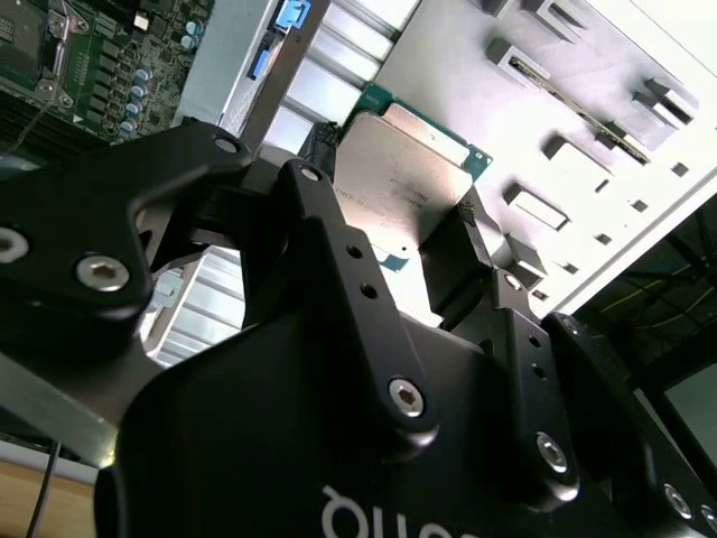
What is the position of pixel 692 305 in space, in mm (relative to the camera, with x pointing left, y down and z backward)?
(-1164, 131, -1516)

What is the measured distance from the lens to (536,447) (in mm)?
74

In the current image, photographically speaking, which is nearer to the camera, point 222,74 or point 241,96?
point 222,74

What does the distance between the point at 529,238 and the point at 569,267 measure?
2.50 inches

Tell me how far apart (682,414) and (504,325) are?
1515 millimetres

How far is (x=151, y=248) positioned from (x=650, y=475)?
0.362 feet

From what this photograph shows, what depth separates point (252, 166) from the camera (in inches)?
4.55

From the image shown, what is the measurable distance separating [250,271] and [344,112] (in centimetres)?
25.6

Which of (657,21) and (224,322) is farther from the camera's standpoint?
(224,322)

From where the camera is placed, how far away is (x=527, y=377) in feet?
0.293

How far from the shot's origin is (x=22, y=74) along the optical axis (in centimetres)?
30.4

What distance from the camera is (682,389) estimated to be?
1.261 meters

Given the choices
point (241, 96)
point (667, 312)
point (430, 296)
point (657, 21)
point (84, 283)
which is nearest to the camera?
point (84, 283)

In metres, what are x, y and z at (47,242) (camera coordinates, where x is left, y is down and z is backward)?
(0.044, -0.004, -0.063)

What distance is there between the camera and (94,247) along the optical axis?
6.6cm

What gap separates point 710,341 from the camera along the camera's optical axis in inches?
51.79

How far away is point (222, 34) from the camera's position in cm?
15.4

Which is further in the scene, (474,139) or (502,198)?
(502,198)

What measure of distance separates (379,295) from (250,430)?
0.112ft

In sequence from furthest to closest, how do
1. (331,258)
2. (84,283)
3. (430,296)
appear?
(430,296)
(331,258)
(84,283)

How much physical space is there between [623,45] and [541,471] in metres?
0.337

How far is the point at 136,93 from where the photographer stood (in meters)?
0.307

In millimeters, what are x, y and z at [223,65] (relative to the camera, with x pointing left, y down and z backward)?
(48, -73, -161)
